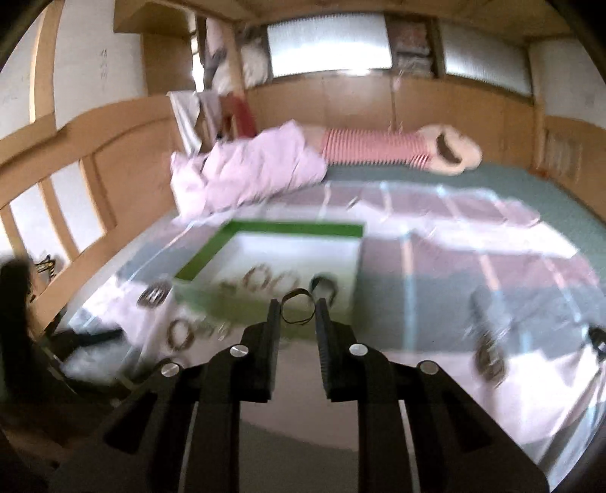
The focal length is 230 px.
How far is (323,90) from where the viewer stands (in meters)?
1.08

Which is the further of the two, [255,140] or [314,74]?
[314,74]

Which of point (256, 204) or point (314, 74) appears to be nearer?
point (256, 204)

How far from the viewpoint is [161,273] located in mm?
468

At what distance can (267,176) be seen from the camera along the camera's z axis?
732mm

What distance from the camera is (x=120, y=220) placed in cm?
53.6

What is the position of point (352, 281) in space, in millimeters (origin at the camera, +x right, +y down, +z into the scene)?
(88, 57, 381)

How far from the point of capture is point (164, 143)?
2.227ft

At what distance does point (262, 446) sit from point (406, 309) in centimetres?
26.7

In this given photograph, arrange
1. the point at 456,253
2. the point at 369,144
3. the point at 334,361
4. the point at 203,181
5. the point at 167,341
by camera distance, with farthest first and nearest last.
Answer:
the point at 369,144 > the point at 203,181 > the point at 456,253 > the point at 167,341 > the point at 334,361

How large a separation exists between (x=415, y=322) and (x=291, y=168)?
24.68 inches

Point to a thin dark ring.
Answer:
[298,305]

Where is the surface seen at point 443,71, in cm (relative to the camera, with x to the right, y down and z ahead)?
(82.5, -100.2, 84.9)

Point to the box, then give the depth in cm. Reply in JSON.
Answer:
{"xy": [265, 228], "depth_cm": 46.6}

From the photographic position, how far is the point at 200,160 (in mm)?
773

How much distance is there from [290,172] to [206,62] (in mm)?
1183

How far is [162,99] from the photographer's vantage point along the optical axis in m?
0.61

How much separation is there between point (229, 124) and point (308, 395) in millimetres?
1267

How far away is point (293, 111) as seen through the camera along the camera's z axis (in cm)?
118.5
